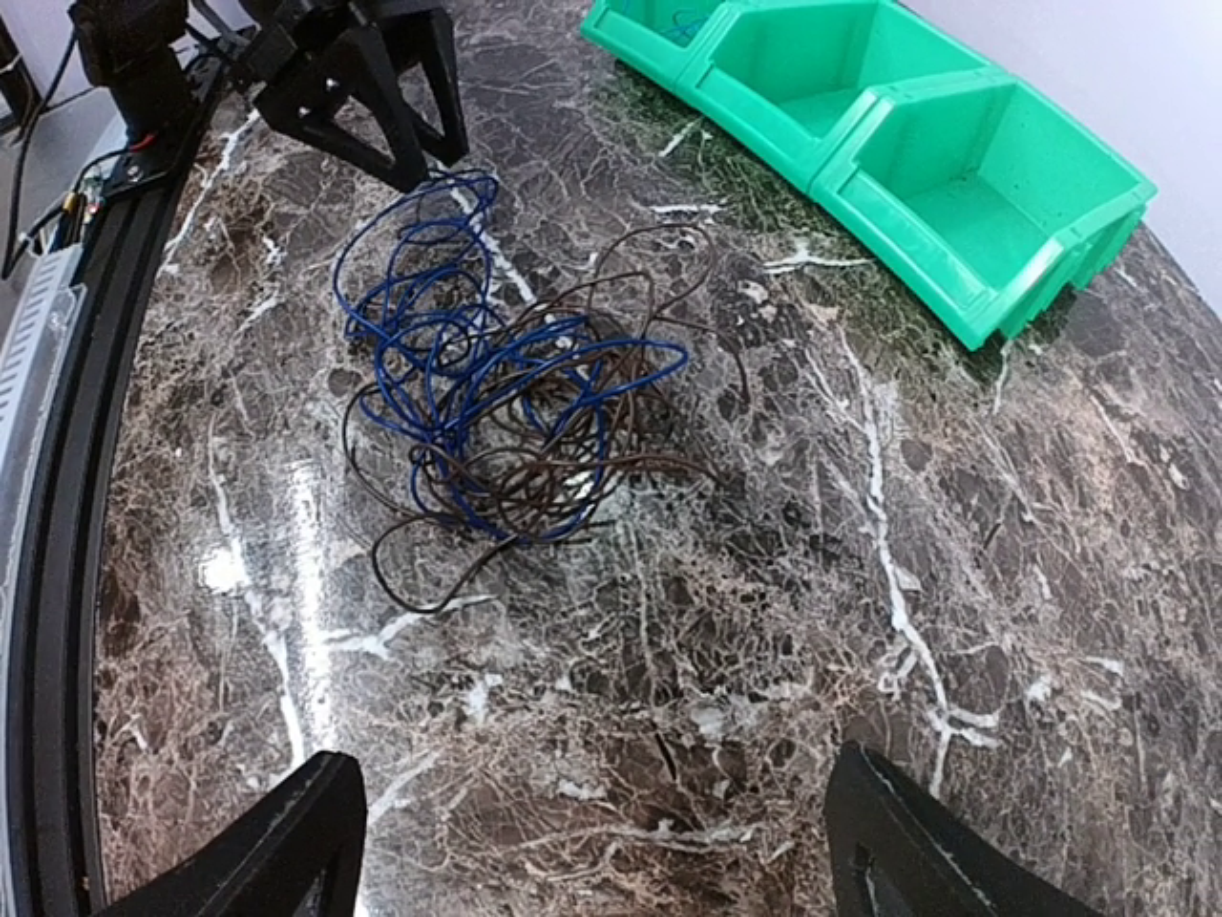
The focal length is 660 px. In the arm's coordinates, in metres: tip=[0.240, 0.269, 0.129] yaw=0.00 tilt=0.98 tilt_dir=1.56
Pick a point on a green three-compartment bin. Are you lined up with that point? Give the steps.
Green three-compartment bin: pixel (969, 182)
Going straight down, the gripper lands at: (588, 802)
Gap right in the picture ≈ 0.250 m
Gap up in the picture ≈ 0.340 m
Picture right, in the arm's axes = (cos(yaw), sin(yaw)) = (cos(0.00), sin(0.00)) = (1.000, 0.000)
Picture up, in the arm's axes = (-sin(yaw), cos(yaw)) = (0.000, 1.000)
Move = gap right × picture right + gap up × picture up = 0.250 × (1.000, 0.000) + 0.340 × (0.000, 1.000) = (0.250, 0.340) m
Goal = tip + move = (0.240, 0.269) + (0.250, 0.340) = (0.490, 0.609) m
Distance to move = √(0.250² + 0.340²) = 0.422 m
Lined up (within 0.02 m)? 0.422 ≥ 0.02, so no
